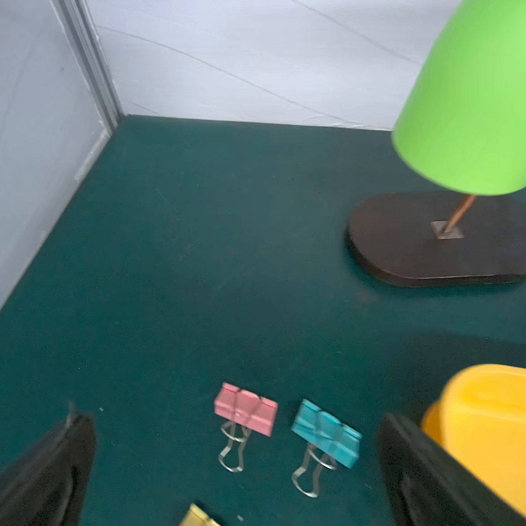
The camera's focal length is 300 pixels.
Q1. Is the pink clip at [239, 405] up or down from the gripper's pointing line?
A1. Down.

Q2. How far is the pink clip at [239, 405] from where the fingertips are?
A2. 19 cm.

